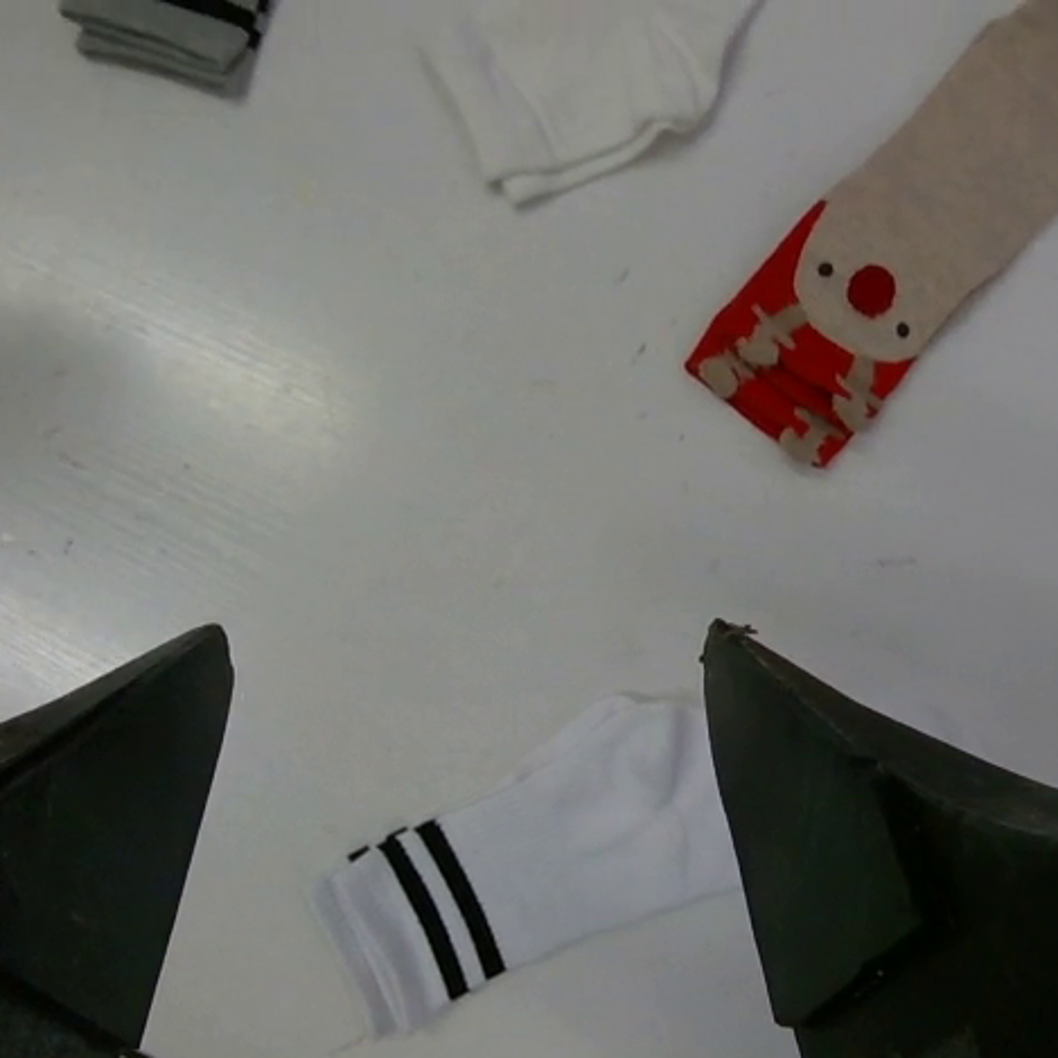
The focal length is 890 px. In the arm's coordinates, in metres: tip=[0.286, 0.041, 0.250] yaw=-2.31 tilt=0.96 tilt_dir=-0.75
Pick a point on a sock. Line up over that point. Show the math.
Sock: at (1041, 100)
Going straight down, the gripper lands at: (477, 624)
Error right in the picture ≈ 0.258 m
Error up in the picture ≈ 0.242 m
Picture right, in the arm's axes = (cos(yaw), sin(yaw)) = (cos(-2.31), sin(-2.31)) = (-0.674, -0.739)
Picture up, in the arm's axes = (-sin(yaw), cos(yaw)) = (0.739, -0.674)
Move = error right · picture right + error up · picture up = 0.258 · (-0.674, -0.739) + 0.242 · (0.739, -0.674) = (0.005, -0.354) m
Goal = tip + move = (0.286, 0.041) + (0.005, -0.354) = (0.291, -0.313) m
Length of the move = √(0.005² + (-0.354)²) = 0.354 m
Lined up already (within 0.02 m)? 0.354 ≥ 0.02, so no
